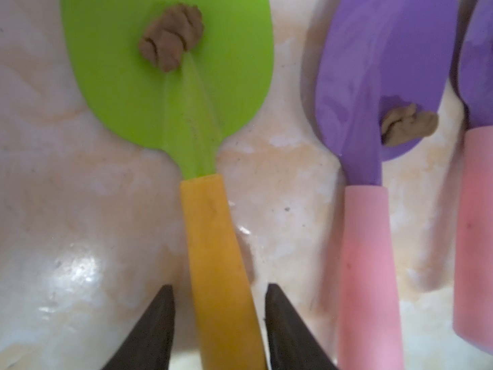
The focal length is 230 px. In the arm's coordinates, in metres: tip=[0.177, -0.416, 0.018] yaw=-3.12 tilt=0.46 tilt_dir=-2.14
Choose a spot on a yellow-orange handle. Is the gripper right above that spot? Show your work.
Yellow-orange handle: pixel (216, 248)
Where the gripper would land: (218, 296)
Offset right in the image ≈ -0.004 m
Offset up in the image ≈ 0.027 m
Image right, in the arm's axes = (cos(yaw), sin(yaw)) = (cos(-3.12), sin(-3.12)) = (-1.000, -0.022)
Image up, in the arm's axes = (-sin(yaw), cos(yaw)) = (0.022, -1.000)
Move = offset right × image right + offset up × image up = -0.004 × (-1.000, -0.022) + 0.027 × (0.022, -1.000) = (0.005, -0.027) m
Target = tip + move = (0.177, -0.416) + (0.005, -0.027) = (0.182, -0.443) m
Distance to move = √(0.005² + (-0.027)²) = 0.027 m
Lined up (within 0.02 m)? 0.027 ≥ 0.02, so no
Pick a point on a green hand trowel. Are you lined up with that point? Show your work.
Green hand trowel: pixel (164, 83)
Where the gripper would land: (218, 296)
Offset right in the image ≈ -0.019 m
Offset up in the image ≈ 0.081 m
Image right, in the arm's axes = (cos(yaw), sin(yaw)) = (cos(-3.12), sin(-3.12)) = (-1.000, -0.022)
Image up, in the arm's axes = (-sin(yaw), cos(yaw)) = (0.022, -1.000)
Move = offset right × image right + offset up × image up = -0.019 × (-1.000, -0.022) + 0.081 × (0.022, -1.000) = (0.021, -0.081) m
Target = tip + move = (0.177, -0.416) + (0.021, -0.081) = (0.198, -0.497) m
Distance to move = √(0.021² + (-0.081)²) = 0.084 m
Lined up (within 0.02 m)? 0.084 ≥ 0.02, so no
